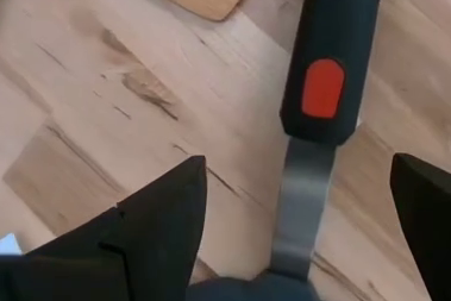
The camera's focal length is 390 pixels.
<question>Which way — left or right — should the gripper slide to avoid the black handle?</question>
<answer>Left</answer>
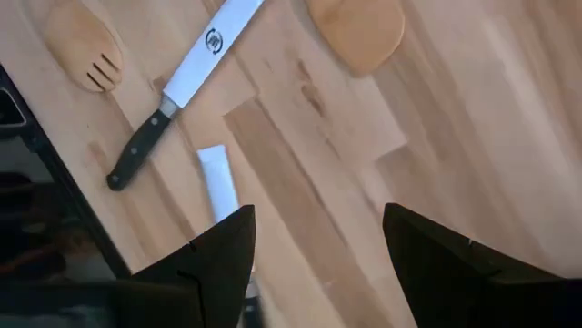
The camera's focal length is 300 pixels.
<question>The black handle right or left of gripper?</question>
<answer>Left</answer>
